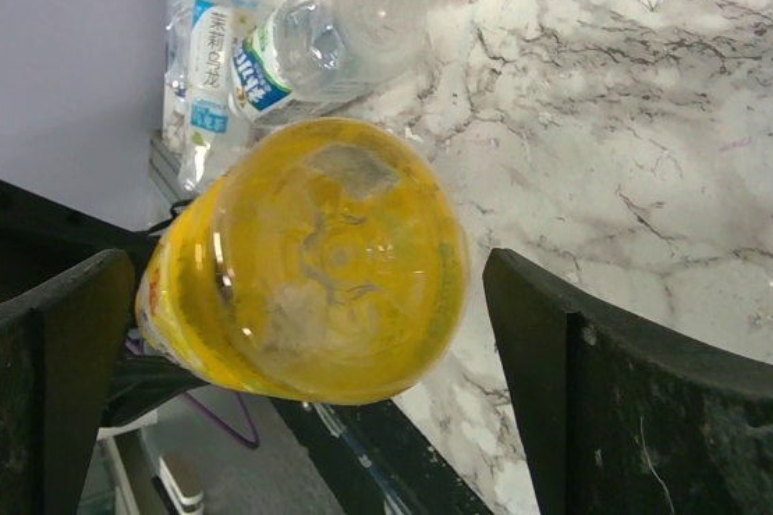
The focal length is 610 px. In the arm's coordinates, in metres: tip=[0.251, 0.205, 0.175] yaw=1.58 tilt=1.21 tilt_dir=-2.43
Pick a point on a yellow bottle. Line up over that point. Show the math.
Yellow bottle: at (300, 299)
Spot straight below the gripper: (673, 212)
Gap right in the picture: about 0.019 m, after correcting for the viewing angle (in raw pixels, the point is left of the landing spot)
Gap up in the picture: about -0.004 m
Picture right, in the arm's axes = (cos(yaw), sin(yaw)) = (cos(1.58), sin(1.58)) = (-0.009, 1.000)
Picture up, in the arm's axes = (-sin(yaw), cos(yaw)) = (-1.000, -0.009)
Move = gap right * picture right + gap up * picture up = 0.019 * (-0.009, 1.000) + (-0.004) * (-1.000, -0.009) = (0.004, 0.019) m
Goal = tip + move = (0.251, 0.205) + (0.004, 0.019) = (0.255, 0.224) m
Length of the move = sqrt(0.004^2 + 0.019^2) = 0.019 m
Already lined up (within 0.02 m)? 0.019 < 0.02, so yes
